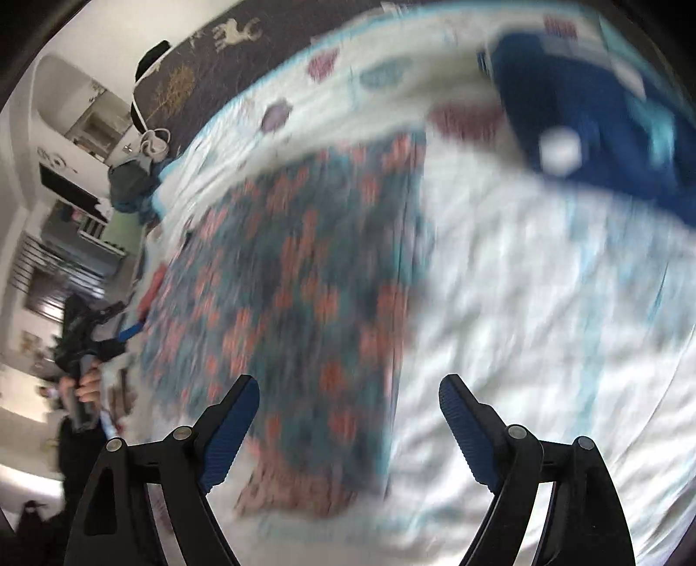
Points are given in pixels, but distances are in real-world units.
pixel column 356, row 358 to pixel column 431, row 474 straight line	3.5 inches
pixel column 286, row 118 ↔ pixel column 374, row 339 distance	22.0 inches
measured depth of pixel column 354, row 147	10.0 inches
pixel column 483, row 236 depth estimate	6.2 inches
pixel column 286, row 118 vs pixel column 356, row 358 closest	pixel column 356, row 358
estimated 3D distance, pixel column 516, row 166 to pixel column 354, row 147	6.6 inches
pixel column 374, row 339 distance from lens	6.6 inches
